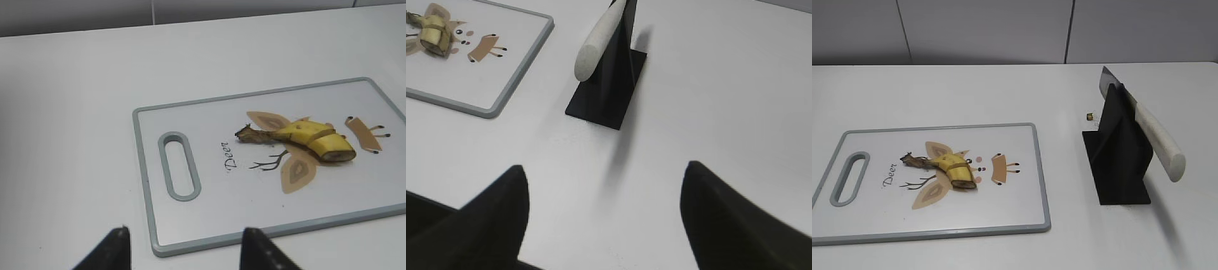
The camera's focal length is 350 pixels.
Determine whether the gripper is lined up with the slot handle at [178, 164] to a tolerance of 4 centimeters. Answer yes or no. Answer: No
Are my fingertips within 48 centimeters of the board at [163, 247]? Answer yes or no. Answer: Yes
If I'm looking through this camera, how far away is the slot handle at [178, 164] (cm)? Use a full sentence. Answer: The slot handle at [178, 164] has a depth from the camera of 43.8 centimeters.
